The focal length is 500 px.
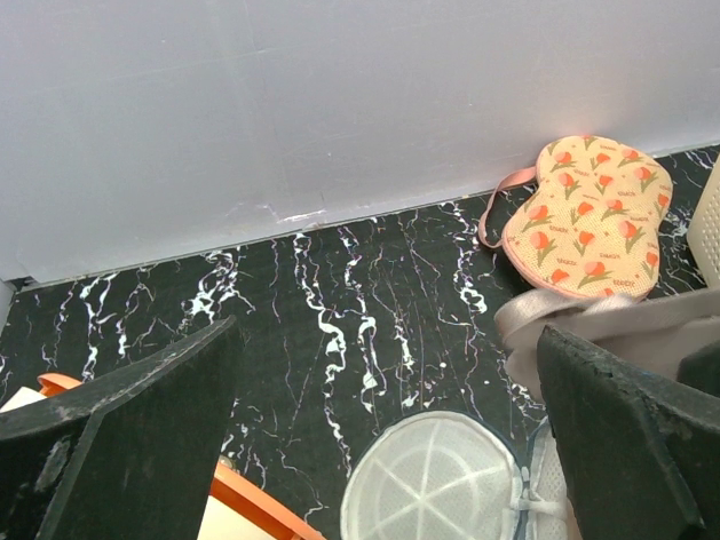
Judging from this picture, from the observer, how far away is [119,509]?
3.44 inches

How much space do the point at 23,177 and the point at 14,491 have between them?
2.152ft

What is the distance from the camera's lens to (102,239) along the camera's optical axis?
67.9cm

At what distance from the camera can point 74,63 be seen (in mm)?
529

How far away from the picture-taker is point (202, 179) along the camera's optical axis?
2.116 ft

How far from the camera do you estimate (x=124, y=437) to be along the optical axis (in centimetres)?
8.9

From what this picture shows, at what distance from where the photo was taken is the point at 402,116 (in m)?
0.633

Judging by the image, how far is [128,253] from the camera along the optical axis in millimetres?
692

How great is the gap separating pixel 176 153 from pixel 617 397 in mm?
612

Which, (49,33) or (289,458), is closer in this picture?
(289,458)

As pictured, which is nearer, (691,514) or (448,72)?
(691,514)

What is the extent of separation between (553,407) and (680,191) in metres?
0.681

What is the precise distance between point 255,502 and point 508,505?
0.233m

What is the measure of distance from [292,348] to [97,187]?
1.040 feet

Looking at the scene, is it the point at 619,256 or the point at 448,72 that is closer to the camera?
the point at 619,256

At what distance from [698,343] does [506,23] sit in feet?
1.689

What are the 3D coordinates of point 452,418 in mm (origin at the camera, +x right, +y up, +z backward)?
(89, -141, -465)

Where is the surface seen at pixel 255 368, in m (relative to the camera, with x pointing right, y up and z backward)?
(-0.113, -0.108, -0.549)

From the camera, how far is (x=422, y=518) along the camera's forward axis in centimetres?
38.5

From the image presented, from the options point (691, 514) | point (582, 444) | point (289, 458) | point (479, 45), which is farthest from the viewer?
point (479, 45)

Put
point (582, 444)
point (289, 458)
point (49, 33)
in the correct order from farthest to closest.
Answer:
point (49, 33), point (289, 458), point (582, 444)

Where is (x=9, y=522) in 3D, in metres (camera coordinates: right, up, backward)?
(-0.044, -0.032, -0.065)

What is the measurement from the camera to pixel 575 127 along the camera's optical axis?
2.264 feet
